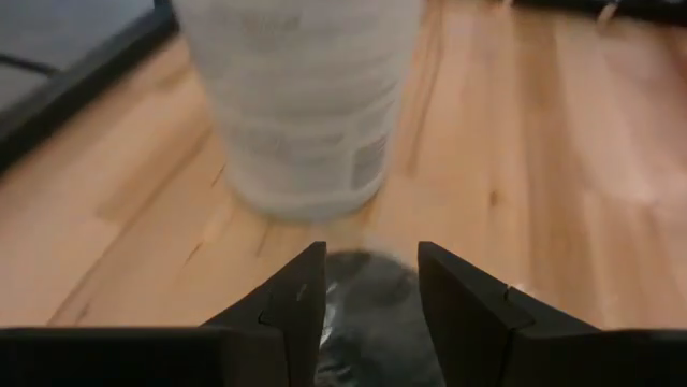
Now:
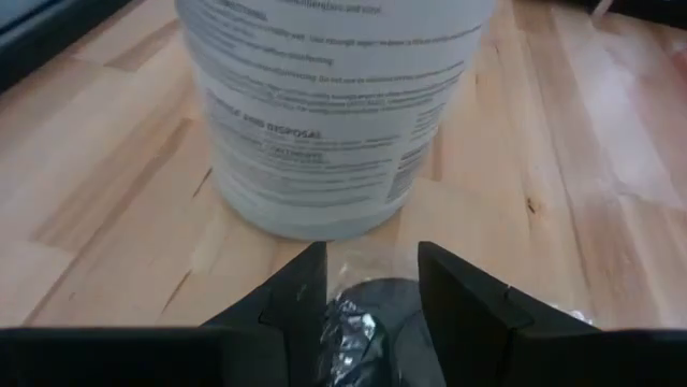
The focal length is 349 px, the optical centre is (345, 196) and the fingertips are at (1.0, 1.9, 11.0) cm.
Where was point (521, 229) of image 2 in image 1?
[481, 217]
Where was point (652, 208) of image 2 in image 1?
[615, 203]
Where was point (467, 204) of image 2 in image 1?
[435, 196]
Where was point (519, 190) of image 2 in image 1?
[484, 185]
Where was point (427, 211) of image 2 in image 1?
[399, 201]
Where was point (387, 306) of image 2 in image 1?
[358, 277]
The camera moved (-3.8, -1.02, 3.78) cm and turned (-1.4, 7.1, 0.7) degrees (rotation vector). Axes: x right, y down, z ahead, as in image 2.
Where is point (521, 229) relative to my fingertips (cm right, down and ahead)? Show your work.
Same point in image 1: (481, 217)
Lens distortion: small
Without the rotation = (481, 217) rotated by (1.4, -7.1, -0.7) degrees = (433, 206)
Disparity in x = 433 − 521 = -88 px
Pixels from centre = 433 − 345 = 88 px
Depth = (focal length × move right − pixels from centre × move ahead) / disparity = (349 × (-3.8) − 88 × 3.78) / (-88) = (-1326.2 − 332.64) / (-88) = -1658.84 / (-88) = 18.9 cm
Right of the camera = (x − centre x) × depth / focal length = (521 − 345) × 18.9 / 349 = 9.5 cm
Down from the camera = (y − centre y) × depth / focal length = (229 − 196) × 18.9 / 349 = 1.8 cm
From the fingertips = (right, down, depth) − fingertips = (9.5, 1.8, 18.9) − (1.0, 1.9, 11.0) = (8.5, -0.1, 7.9) cm
If I closed now, would that point be between the fingertips? no
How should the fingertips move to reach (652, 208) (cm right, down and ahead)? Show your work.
Same point in image 1: (615, 203)
Lens distortion: small
Without the rotation = (615, 203) rotated by (1.4, -7.1, -0.7) degrees = (552, 191)
Disparity in x = 552 − 652 = -100 px
Pixels from centre = 552 − 345 = 207 px
Depth = (focal length × move right − pixels from centre × move ahead) / disparity = (349 × (-3.8) − 207 × 3.78) / (-100) = (-1326.2 − 782.46) / (-100) = -2108.66 / (-100) = 21.1 cm
Right of the camera ≈ 18.8 cm
Down from the camera ≈ 0.7 cm
From the fingertips = (right, down, depth) − fingertips = (18.8, 0.7, 21.1) − (1.0, 1.9, 11.0) = (17.8, -1.2, 10.1) cm
If I closed now, would that point be between the fingertips? no
